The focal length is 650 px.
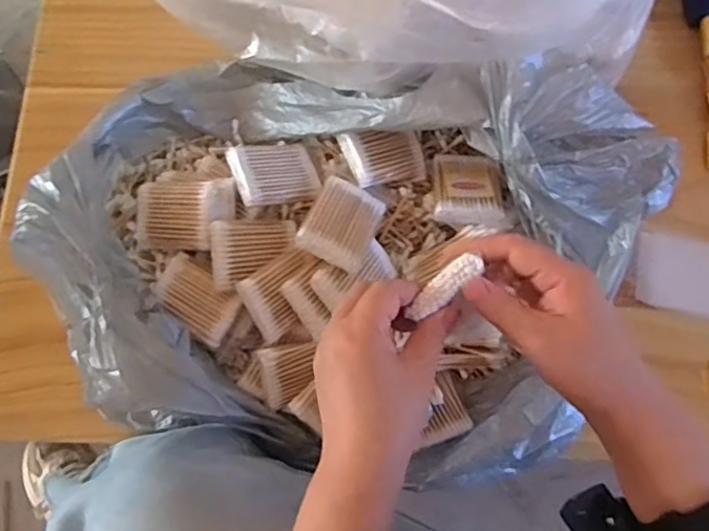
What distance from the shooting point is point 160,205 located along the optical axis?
564 mm

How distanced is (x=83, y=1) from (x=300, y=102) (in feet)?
0.985

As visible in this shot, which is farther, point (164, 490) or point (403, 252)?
point (403, 252)

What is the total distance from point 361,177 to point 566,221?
0.172 meters

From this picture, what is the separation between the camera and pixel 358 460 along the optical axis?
1.174ft

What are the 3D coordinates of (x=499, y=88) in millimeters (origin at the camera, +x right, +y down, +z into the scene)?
(111, -136, 497)

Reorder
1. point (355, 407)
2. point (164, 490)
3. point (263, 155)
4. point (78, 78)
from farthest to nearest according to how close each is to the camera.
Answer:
1. point (78, 78)
2. point (263, 155)
3. point (164, 490)
4. point (355, 407)

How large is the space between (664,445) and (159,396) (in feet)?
1.140

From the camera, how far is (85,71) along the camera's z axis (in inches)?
26.84

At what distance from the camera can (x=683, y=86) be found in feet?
2.255

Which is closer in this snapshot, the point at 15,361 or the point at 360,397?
the point at 360,397

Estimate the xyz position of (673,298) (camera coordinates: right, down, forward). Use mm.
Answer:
(310, 32, 630)

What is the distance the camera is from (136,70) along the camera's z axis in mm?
684

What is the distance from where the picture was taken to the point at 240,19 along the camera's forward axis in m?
0.516

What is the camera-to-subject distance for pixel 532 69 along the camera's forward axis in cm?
48.0

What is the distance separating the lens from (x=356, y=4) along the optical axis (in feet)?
1.586

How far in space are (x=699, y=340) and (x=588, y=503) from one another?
0.865ft

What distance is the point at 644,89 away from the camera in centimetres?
69.5

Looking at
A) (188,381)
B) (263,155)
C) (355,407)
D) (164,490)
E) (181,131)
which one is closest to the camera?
(355,407)

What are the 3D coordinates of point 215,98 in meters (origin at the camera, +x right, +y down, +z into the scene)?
(-0.130, -0.156, 0.602)

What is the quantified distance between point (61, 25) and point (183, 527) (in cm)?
54.0

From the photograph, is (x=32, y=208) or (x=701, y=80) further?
(x=701, y=80)

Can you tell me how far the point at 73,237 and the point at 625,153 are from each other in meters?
0.429
